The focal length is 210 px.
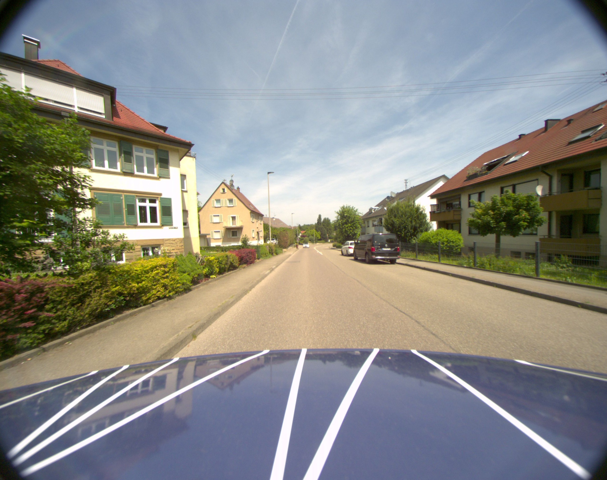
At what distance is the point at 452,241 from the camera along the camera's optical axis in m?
17.2

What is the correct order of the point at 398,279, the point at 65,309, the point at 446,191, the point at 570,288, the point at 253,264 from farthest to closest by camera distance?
1. the point at 446,191
2. the point at 253,264
3. the point at 398,279
4. the point at 570,288
5. the point at 65,309

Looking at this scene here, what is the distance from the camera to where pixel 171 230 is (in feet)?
45.7

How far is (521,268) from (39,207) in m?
15.3

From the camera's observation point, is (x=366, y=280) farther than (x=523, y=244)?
No

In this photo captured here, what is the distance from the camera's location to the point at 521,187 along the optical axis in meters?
16.0

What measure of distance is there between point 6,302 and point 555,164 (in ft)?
73.8

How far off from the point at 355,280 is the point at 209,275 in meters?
5.59

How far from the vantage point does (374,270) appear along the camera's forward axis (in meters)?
11.5

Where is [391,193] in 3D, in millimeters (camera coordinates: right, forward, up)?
(18430, 45028, 10281)

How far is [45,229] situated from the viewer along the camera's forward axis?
328cm

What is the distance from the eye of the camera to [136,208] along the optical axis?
12754mm

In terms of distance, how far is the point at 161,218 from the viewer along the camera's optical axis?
530 inches

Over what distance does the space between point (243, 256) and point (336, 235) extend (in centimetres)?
4532

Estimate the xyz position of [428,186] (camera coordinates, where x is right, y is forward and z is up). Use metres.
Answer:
(18.14, 31.31, 8.16)

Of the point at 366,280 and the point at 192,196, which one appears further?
the point at 192,196

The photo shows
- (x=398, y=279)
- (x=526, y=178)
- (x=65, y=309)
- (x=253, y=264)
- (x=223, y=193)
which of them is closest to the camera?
(x=65, y=309)

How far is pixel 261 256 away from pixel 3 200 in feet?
46.9

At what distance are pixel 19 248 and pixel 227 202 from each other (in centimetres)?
3502

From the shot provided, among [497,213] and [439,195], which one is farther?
[439,195]

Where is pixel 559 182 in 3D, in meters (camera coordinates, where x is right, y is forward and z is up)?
(16.23, 13.60, 3.83)

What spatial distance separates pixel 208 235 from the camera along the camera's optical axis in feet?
112

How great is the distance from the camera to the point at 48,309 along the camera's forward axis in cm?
286
